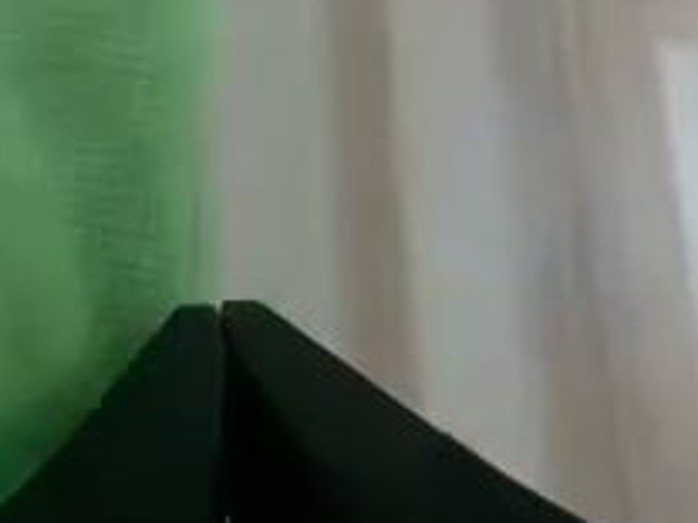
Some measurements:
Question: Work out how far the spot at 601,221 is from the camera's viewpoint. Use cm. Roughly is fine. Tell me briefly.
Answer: Measured from the camera, the spot at 601,221 is 16 centimeters away.

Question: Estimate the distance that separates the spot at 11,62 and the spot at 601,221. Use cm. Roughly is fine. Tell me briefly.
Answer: Measured in 3D, the distance from the spot at 11,62 to the spot at 601,221 is 9 centimeters.

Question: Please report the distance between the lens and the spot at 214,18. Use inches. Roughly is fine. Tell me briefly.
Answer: In this image, the depth of the spot at 214,18 is roughly 5 inches.

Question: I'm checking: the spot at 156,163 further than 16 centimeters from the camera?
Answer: no

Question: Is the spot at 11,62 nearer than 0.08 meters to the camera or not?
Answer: no

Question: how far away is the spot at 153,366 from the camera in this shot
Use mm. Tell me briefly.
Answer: From the lens, the spot at 153,366 is about 88 millimeters away.

